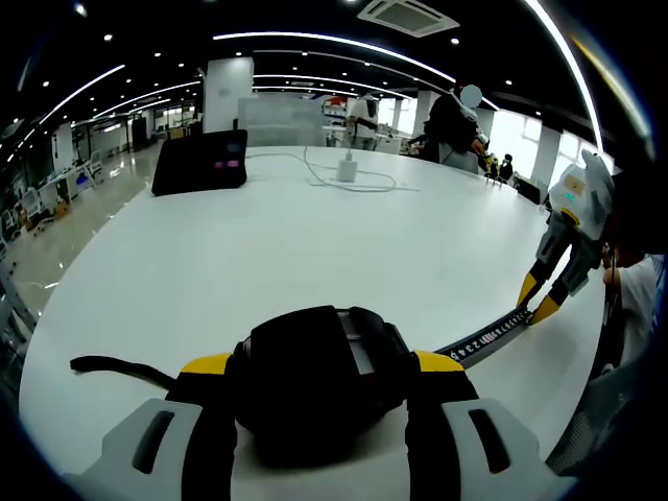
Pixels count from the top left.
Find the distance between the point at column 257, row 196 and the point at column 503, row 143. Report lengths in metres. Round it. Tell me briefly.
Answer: It comes to 6.26 m.
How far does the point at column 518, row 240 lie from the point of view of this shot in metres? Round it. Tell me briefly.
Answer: I'd estimate 0.40 m.
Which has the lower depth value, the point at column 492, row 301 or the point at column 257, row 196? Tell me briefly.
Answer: Pretty sure it's the point at column 492, row 301.
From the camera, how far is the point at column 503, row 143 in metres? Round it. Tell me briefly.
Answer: Roughly 3.74 m.
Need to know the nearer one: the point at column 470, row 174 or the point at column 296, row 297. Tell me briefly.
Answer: The closer one is the point at column 296, row 297.
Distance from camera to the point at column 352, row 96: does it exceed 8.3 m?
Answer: No
